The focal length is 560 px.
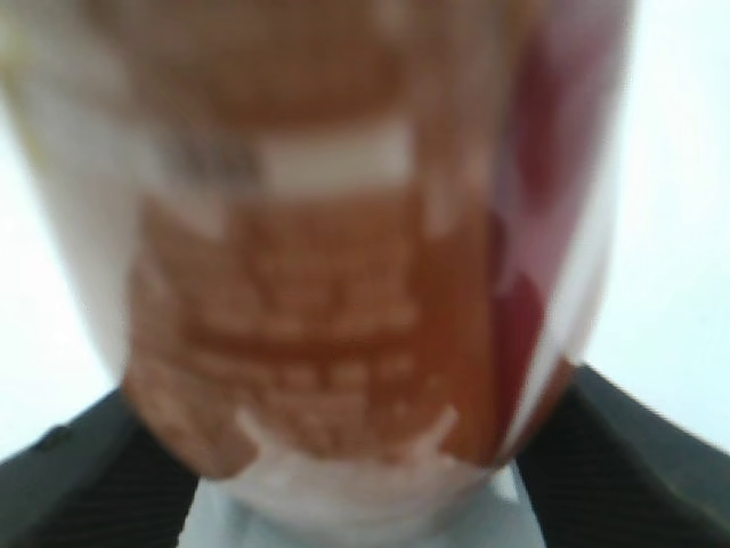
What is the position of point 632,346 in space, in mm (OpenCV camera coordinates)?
(50, 17, 106)

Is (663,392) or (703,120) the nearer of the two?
(663,392)

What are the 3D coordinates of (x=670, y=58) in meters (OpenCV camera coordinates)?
(0.078, -0.050, 0.145)

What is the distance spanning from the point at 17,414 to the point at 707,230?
0.142 metres

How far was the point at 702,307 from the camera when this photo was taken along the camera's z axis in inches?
4.26

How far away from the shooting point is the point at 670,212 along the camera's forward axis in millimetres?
121

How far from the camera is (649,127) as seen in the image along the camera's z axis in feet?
0.445

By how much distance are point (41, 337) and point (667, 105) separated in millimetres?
152

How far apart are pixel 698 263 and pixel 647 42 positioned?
0.222 feet

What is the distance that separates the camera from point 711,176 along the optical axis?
0.125 metres

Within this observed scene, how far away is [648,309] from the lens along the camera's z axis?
0.109 meters

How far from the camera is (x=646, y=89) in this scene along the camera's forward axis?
14.1 cm

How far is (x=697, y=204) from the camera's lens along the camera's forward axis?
0.397 ft

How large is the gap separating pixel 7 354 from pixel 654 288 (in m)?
0.129

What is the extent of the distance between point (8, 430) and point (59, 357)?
1.5 cm

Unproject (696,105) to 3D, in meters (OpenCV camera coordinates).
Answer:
(0.080, -0.036, 0.137)

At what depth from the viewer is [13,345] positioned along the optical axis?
11.4cm

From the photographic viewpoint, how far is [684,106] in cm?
13.8
